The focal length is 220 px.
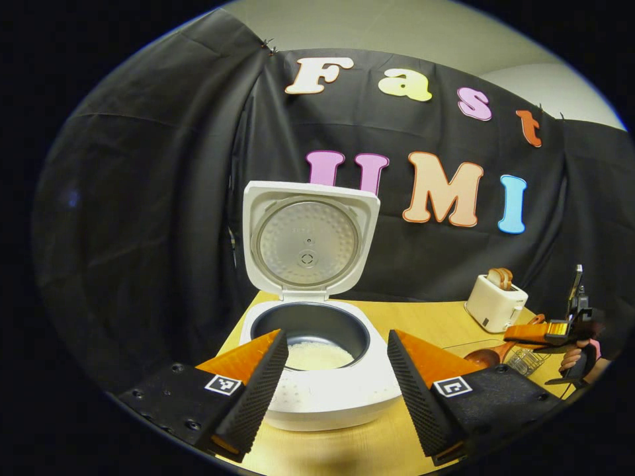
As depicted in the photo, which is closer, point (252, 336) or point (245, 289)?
point (252, 336)

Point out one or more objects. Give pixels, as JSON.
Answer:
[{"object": "clear rice tray", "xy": [464, 346]}, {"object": "white rice cooker", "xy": [328, 393]}]

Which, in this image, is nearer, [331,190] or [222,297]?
[331,190]

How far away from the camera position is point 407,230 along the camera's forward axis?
75.0 centimetres

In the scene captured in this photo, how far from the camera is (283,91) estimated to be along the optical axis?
2.402 feet

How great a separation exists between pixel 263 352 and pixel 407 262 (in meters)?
0.775

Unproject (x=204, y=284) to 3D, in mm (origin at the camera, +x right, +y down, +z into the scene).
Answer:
(-415, 187, 673)

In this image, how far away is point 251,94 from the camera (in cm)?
67.0

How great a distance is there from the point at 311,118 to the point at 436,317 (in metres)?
0.989

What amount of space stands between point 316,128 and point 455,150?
1.847 ft

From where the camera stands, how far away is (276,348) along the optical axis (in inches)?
4.60

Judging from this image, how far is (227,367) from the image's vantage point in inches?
3.35

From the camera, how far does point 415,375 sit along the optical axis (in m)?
0.073

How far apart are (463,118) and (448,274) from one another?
2.522 ft

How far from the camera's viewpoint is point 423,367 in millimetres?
80

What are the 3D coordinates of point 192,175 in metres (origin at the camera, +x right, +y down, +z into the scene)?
(-0.411, -0.227, 0.572)

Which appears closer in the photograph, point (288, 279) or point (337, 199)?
point (337, 199)

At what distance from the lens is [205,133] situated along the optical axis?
567 mm
